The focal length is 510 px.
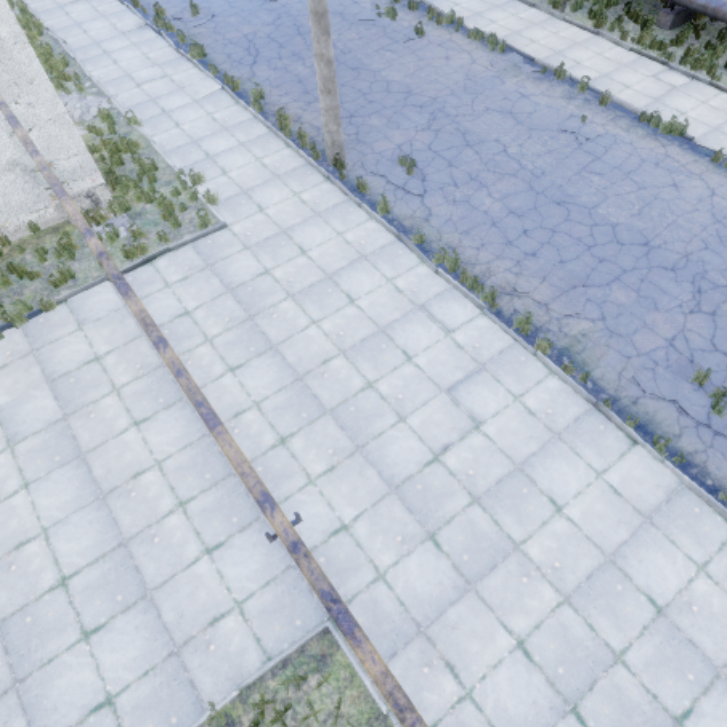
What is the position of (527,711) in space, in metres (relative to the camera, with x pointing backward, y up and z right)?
(-6.72, -4.78, 2.25)

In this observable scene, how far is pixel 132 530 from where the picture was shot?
866 centimetres

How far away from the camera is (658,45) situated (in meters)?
17.2

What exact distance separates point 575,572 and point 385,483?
3.33m

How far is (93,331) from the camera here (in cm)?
1127

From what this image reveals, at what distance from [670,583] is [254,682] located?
251 inches

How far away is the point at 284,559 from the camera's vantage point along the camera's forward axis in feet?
26.9

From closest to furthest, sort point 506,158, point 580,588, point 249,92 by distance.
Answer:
1. point 580,588
2. point 506,158
3. point 249,92

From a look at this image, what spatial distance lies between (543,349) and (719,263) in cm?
512

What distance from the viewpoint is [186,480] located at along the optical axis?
29.9ft

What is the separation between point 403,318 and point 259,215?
16.4 ft

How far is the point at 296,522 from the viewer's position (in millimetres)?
3994

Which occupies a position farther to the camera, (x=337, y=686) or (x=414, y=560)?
(x=414, y=560)

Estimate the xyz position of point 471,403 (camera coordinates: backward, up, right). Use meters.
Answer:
(-9.59, -0.78, 2.05)

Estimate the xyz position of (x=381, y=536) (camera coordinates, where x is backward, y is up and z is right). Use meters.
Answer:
(-8.28, -2.85, 0.31)

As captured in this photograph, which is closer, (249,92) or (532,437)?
(532,437)

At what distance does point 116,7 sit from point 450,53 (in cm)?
1348

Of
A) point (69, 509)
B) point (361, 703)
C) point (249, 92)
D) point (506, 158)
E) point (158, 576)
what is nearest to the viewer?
point (361, 703)

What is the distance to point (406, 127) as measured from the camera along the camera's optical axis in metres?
15.3

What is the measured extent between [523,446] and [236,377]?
569cm

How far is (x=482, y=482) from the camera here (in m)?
8.71

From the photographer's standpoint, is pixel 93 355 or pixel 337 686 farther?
pixel 93 355

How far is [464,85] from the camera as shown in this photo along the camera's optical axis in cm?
1655
